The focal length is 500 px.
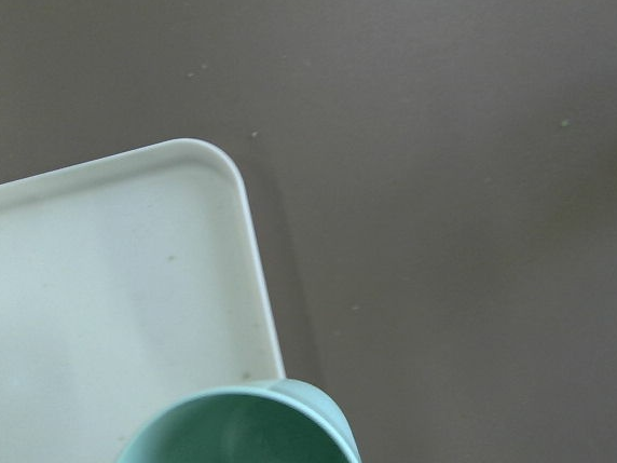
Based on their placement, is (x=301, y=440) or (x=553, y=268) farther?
(x=553, y=268)

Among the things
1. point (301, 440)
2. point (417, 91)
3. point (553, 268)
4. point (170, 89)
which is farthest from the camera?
point (170, 89)

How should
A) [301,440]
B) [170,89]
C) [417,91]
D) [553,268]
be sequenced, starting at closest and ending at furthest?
[301,440] < [553,268] < [417,91] < [170,89]

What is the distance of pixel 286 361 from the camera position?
261mm

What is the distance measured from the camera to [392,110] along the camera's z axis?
10.52 inches

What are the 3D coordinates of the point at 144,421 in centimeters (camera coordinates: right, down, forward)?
(-8.8, 10.2, 27.0)

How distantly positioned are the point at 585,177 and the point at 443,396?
13.1cm

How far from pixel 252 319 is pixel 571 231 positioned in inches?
6.63

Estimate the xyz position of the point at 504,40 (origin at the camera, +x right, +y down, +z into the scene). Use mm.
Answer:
(104, -102, 262)

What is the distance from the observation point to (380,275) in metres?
0.26

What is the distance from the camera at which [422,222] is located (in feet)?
0.84

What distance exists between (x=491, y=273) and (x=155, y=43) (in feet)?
0.75

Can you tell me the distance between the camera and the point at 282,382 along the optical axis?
24.9cm

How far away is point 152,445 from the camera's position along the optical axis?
19.2cm

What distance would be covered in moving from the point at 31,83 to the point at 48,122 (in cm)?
2.8

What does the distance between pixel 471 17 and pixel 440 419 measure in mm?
210

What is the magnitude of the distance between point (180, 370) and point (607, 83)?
0.27 metres

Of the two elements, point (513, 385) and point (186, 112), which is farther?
point (186, 112)

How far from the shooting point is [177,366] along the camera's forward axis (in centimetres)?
26.9

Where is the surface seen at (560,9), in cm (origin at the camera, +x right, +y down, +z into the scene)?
(13.3, -11.8, 25.9)

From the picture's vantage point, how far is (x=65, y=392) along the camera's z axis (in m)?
0.28

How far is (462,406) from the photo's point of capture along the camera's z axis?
24.4 cm

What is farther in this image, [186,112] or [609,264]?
[186,112]
